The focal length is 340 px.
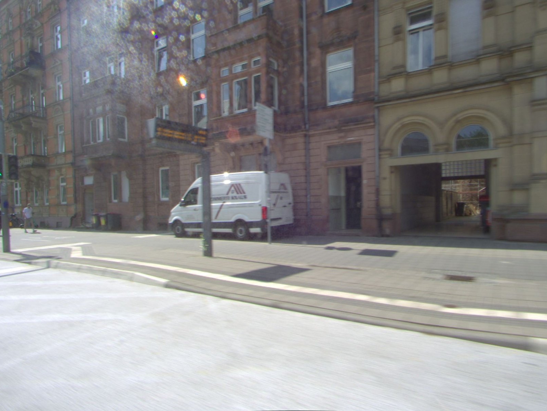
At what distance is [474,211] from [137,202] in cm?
3187

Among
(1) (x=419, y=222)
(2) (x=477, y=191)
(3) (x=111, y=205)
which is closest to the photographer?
(1) (x=419, y=222)

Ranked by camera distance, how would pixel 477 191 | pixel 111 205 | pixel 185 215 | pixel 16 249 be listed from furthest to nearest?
pixel 477 191
pixel 111 205
pixel 185 215
pixel 16 249

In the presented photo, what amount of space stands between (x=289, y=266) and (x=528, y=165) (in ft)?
25.8

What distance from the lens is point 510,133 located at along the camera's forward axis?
9.99 meters

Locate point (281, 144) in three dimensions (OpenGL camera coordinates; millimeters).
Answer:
(372, 2492, -14388)

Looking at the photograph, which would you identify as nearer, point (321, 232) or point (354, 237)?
point (354, 237)

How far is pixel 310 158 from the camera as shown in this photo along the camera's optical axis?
46.0 ft

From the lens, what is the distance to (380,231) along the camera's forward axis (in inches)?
475

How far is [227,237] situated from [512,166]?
10.4 m

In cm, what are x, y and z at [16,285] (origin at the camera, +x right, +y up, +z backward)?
(-480, -145, -657)

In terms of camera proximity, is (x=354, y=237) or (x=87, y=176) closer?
(x=354, y=237)

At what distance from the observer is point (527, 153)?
9.56m

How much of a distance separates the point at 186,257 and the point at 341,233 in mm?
6549

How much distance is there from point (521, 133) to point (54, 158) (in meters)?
29.7

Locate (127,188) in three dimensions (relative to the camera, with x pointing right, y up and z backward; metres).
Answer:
(-9.07, 1.00, -21.60)

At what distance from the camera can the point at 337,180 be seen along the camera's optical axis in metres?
14.7

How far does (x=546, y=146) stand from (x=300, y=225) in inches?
338

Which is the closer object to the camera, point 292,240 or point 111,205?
point 292,240

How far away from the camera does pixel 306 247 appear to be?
34.5 feet

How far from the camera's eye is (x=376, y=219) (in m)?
12.3

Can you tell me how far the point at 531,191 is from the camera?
31.2 ft

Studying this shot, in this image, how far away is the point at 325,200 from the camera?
13.7 m
